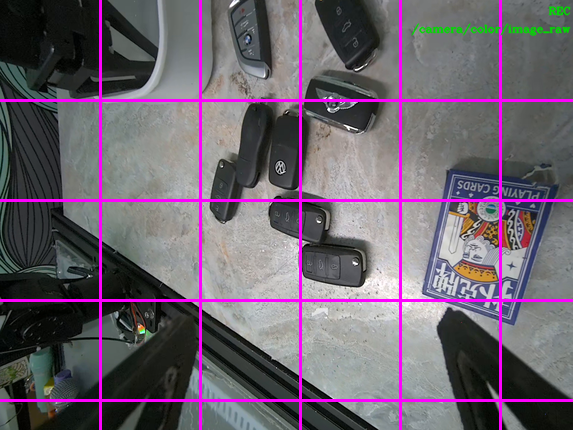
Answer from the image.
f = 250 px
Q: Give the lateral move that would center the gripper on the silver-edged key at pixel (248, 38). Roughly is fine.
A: left: 70mm
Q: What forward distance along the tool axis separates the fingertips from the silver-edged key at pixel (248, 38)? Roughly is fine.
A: approx. 231mm
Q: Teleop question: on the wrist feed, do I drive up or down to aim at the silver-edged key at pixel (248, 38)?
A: up
